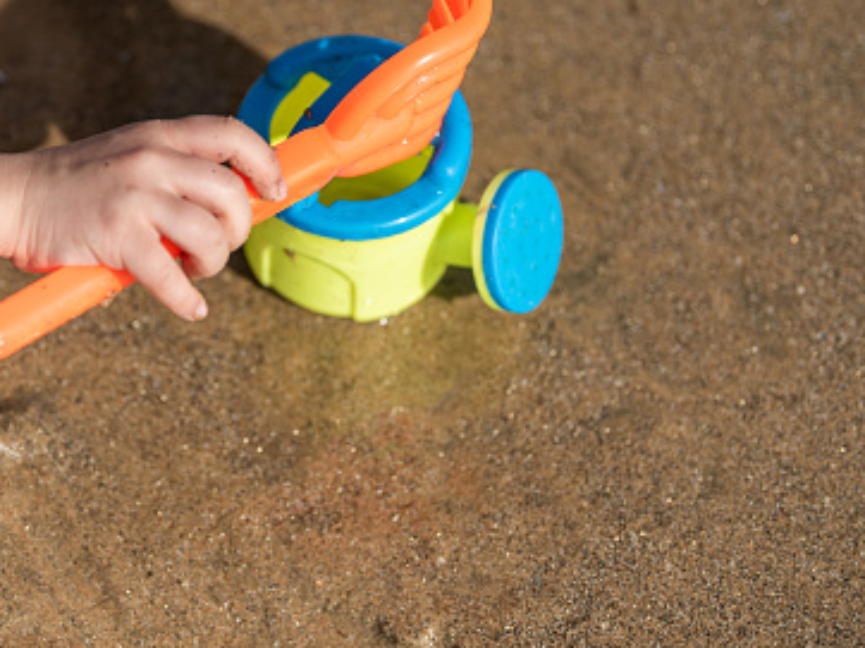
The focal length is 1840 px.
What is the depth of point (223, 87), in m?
0.679
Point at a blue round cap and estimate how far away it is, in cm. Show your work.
Position in the image: (519, 240)
Edge pixels: (514, 312), (526, 170)
Span in the image = √((526 - 514)² + (312 - 170)²) = 143 px
Actual span ≈ 4.5 cm
Distance = focal length × actual span / span in the image = 1840 × 4.5 / 143 = 57.9 cm
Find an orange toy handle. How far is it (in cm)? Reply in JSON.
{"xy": [103, 280], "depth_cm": 52.6}
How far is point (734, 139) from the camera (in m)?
0.668
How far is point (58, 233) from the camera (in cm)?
52.7
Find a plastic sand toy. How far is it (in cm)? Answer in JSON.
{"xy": [309, 156], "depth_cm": 54.8}
